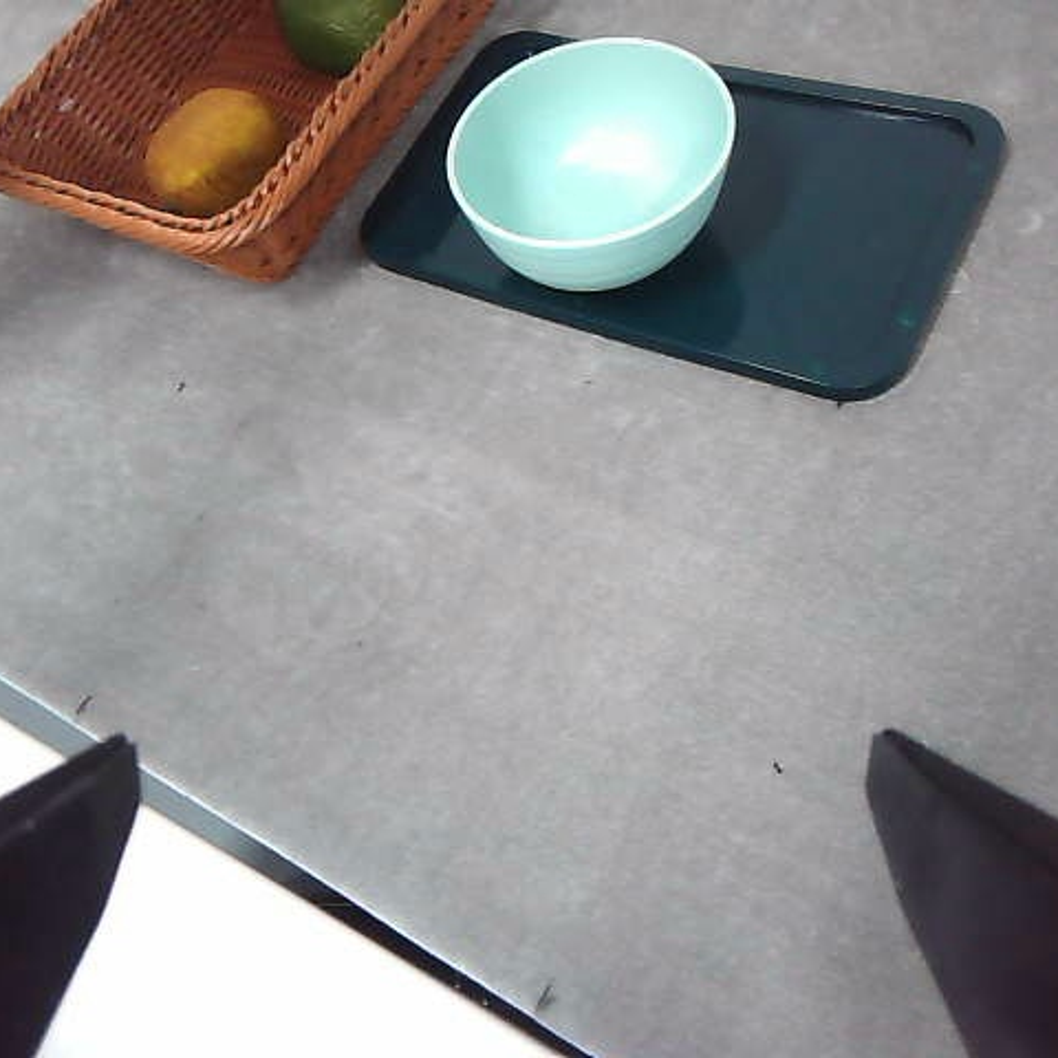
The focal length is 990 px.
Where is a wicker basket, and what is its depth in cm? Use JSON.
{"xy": [67, 142], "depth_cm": 53.1}
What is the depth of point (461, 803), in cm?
35.7
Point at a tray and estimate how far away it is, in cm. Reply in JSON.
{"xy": [816, 274], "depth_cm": 42.6}
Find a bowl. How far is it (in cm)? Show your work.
Position in the image: (589, 155)
Opposite edges: (498, 255), (696, 57)
Apparent span = sqrt((696 - 498)^2 + (255 - 57)^2) = 280 px
Real span ≈ 11.9 cm
Depth = focal length * real span / apparent span = 990 * 11.9 / 280 = 42.1 cm
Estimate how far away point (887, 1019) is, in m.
0.299
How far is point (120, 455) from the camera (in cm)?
46.7
